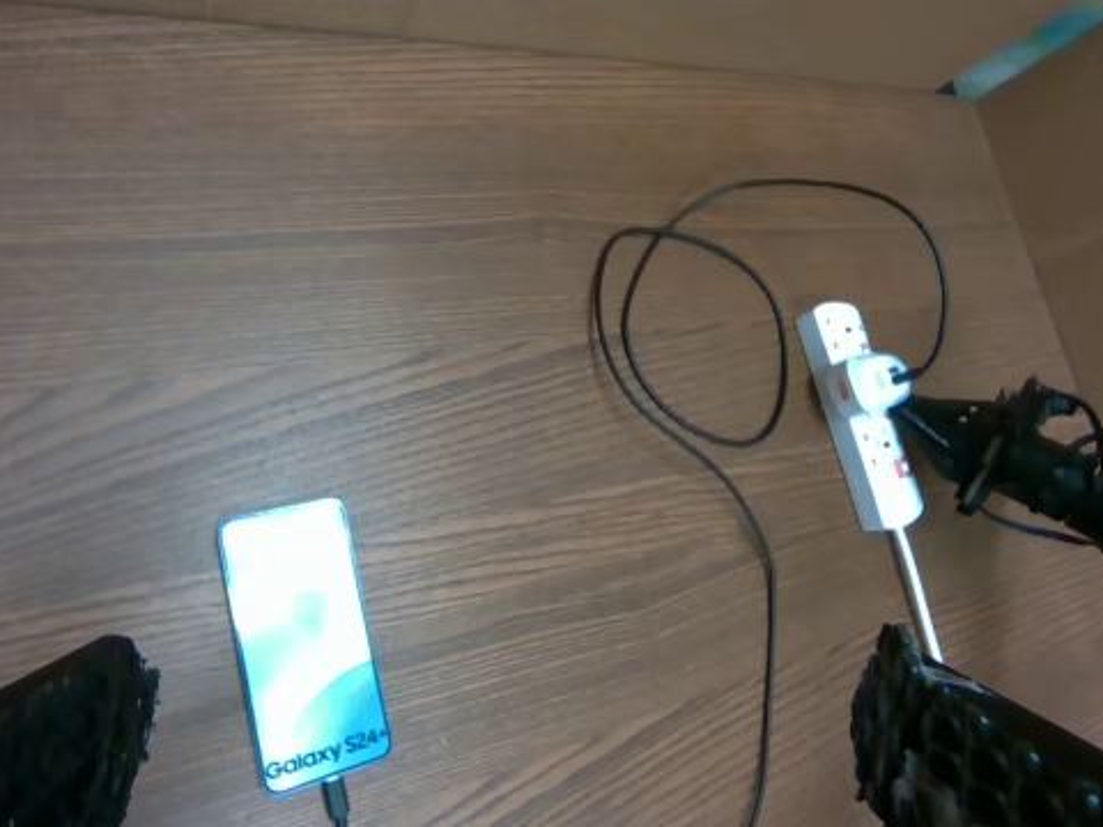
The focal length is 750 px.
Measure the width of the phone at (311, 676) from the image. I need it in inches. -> 2.9
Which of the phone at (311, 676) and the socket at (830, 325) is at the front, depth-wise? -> phone
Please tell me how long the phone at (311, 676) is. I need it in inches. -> 6.2
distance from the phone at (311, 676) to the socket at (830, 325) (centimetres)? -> 52.1
